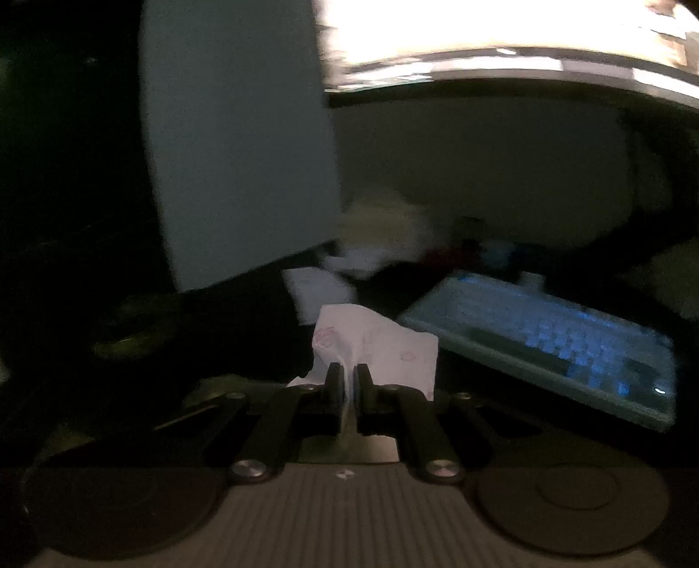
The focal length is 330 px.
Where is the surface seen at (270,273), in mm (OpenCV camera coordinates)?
(-124, -16, 515)

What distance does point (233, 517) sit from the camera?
4.1 centimetres

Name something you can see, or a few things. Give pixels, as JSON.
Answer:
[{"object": "stained white tissue", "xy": [384, 346]}]

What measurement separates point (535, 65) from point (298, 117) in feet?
2.09

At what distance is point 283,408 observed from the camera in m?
0.08

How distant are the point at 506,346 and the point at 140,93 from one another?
1.23m

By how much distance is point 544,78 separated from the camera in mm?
194

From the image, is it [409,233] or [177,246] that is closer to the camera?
[409,233]

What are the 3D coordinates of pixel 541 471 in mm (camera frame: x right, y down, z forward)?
(37, 35, 48)

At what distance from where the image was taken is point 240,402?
79 mm

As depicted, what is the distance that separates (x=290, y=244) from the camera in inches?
35.91

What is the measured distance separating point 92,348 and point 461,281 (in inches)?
18.00

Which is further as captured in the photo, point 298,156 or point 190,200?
point 190,200

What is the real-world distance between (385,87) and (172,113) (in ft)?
3.04

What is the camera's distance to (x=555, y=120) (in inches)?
14.87

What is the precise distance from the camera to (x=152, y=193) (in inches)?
37.84

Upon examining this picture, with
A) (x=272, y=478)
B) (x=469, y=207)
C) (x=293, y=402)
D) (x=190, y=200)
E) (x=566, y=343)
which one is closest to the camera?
(x=272, y=478)

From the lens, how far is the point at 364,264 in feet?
1.63
